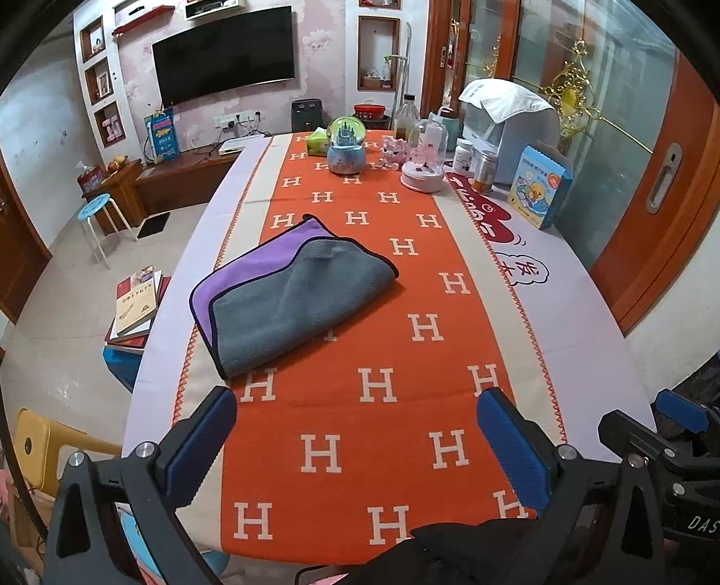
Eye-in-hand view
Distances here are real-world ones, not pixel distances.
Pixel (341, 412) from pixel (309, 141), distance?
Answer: Around 73.7 cm
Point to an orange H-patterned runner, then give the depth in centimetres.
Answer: (379, 346), 38.2 cm
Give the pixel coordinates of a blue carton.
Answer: (540, 187)
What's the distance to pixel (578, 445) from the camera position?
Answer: Around 27.5 cm
